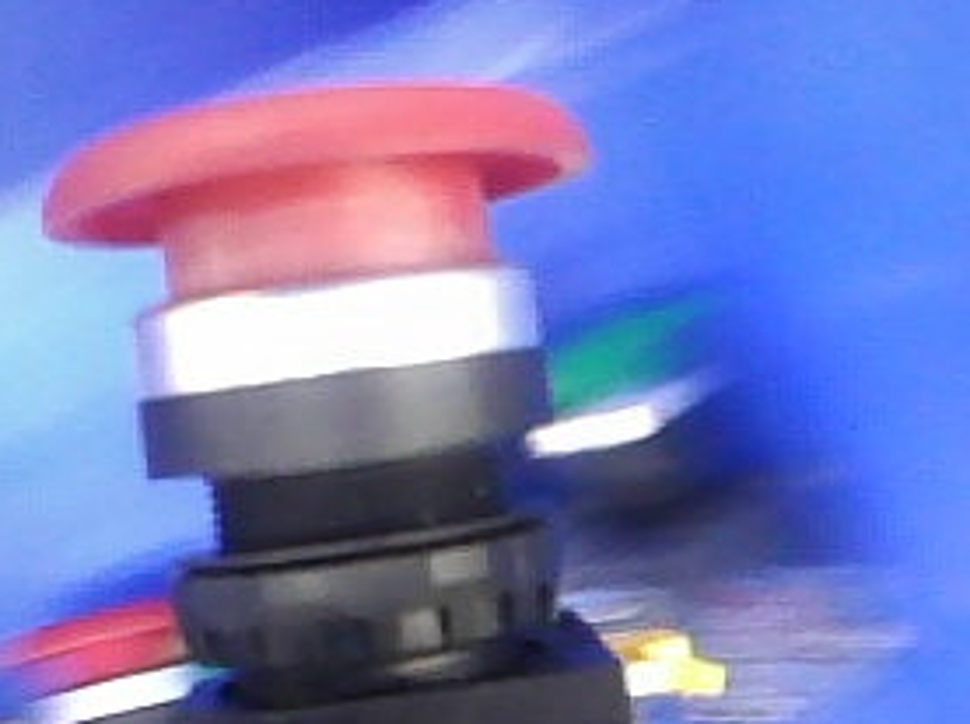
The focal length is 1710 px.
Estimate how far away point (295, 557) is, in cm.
10.8
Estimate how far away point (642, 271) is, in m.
0.31
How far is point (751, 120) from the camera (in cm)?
24.6
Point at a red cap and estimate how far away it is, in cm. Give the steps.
Position in the image: (355, 180)
Endpoints: (46, 218), (588, 154)
Span in pixels = √((588 − 46)² + (218 − 154)²) = 546 px
Physical span ≈ 3.6 cm
Distance from the camera = focal length × physical span ÷ span in pixels = 1710 × 3.6 ÷ 546 = 11.3 cm
